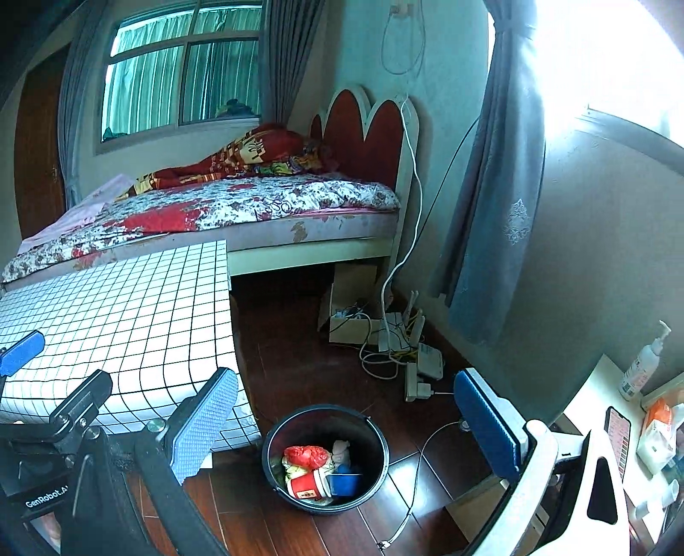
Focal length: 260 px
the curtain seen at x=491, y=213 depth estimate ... 0.522 m
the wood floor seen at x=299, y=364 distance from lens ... 0.915 m
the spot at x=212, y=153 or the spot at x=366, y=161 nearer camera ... the spot at x=366, y=161
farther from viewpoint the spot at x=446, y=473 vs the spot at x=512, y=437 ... the spot at x=446, y=473
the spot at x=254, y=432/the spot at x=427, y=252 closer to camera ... the spot at x=254, y=432
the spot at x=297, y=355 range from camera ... 0.948 m
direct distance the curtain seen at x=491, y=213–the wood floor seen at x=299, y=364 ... 0.774 m
